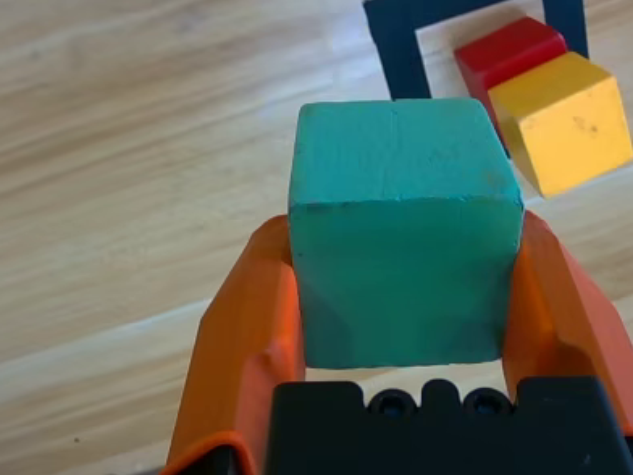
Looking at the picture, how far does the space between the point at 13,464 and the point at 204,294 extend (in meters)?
0.176

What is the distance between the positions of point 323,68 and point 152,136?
89 mm

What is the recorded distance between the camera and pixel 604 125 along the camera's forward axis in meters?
0.238

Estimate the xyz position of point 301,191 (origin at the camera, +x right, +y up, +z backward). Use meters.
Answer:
(-0.003, 0.008, -0.110)

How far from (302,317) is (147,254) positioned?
0.786 feet

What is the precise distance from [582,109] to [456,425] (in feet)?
0.638

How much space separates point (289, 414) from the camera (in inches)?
3.05

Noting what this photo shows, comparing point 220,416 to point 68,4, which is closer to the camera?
point 220,416

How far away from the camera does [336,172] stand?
0.372ft

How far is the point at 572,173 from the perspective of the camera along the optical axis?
0.249 metres

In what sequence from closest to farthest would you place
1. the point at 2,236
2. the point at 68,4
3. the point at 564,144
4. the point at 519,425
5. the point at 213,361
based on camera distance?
the point at 519,425 < the point at 213,361 < the point at 564,144 < the point at 68,4 < the point at 2,236

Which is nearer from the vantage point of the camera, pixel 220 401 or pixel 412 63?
pixel 220 401

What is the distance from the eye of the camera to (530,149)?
9.52 inches

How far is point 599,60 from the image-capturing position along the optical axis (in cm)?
30.7

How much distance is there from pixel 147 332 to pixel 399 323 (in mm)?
276

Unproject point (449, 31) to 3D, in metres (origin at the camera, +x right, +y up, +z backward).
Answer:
(0.064, 0.098, -0.294)

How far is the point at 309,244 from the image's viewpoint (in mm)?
112

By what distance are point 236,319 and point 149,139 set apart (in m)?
0.227

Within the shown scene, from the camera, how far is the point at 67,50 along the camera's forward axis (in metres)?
0.288

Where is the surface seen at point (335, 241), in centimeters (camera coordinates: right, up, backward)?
(0.3, -0.1, -11.1)

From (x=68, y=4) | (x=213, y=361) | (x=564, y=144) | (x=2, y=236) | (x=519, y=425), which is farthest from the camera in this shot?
(x=2, y=236)

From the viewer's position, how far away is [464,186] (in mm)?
107

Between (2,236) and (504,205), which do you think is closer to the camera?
(504,205)
